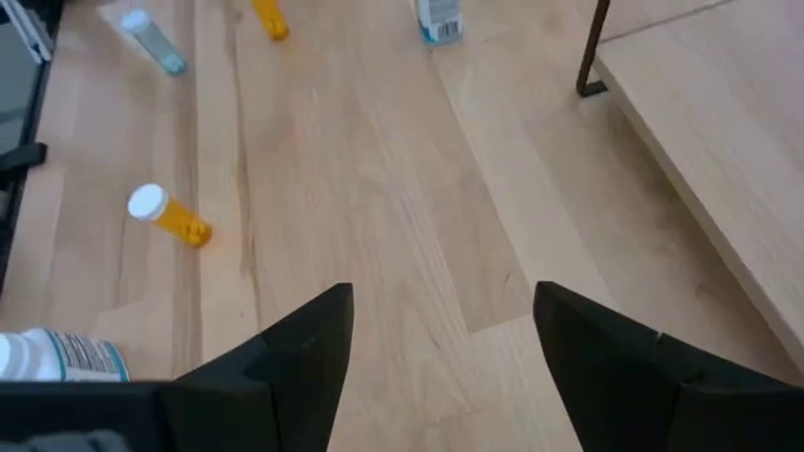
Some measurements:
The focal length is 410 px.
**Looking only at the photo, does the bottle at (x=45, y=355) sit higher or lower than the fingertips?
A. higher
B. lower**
B

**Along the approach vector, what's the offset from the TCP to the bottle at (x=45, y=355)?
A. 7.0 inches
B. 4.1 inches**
B

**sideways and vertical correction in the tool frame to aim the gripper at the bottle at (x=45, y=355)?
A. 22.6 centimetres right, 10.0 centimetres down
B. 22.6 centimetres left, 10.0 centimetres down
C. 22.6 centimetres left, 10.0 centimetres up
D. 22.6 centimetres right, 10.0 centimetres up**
B

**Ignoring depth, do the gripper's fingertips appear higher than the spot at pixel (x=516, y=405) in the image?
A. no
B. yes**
B

